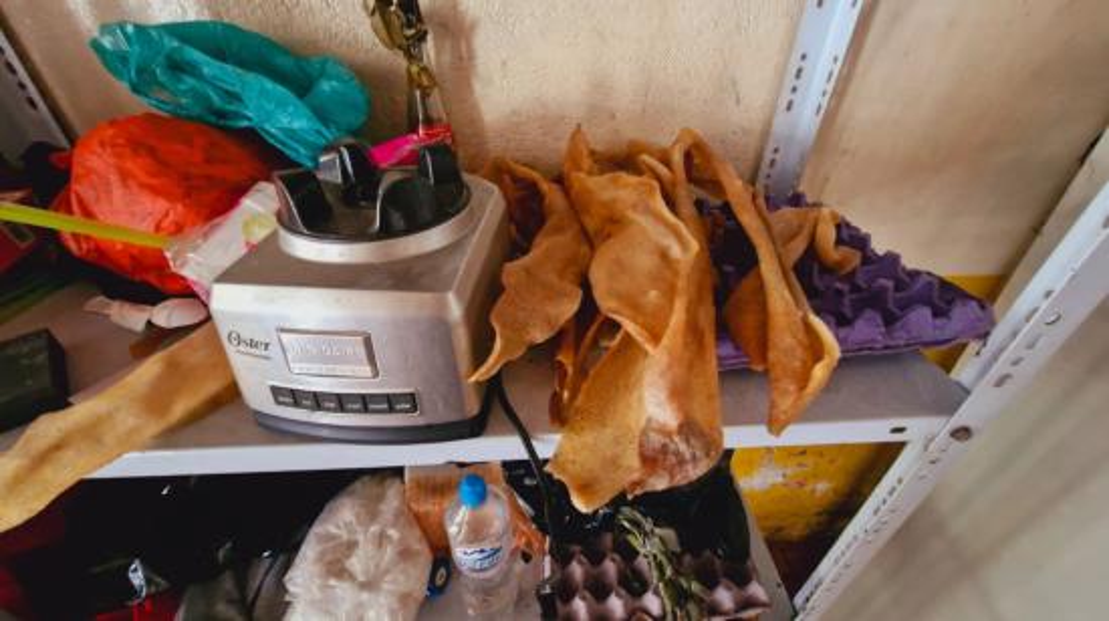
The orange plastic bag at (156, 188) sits 52.9 centimeters from the camera.
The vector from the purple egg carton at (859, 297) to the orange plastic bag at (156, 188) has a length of 64.2 centimeters.
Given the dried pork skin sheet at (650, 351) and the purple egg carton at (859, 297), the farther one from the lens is the purple egg carton.
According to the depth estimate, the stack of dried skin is 44.5 centimeters from the camera.
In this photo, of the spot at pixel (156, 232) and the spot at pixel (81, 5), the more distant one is the spot at pixel (81, 5).
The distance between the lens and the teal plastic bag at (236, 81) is 57.3 centimeters.
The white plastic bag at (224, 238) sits 51.9 centimeters from the camera.
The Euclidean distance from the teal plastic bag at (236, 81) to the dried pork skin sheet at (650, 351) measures 47.7 centimeters.
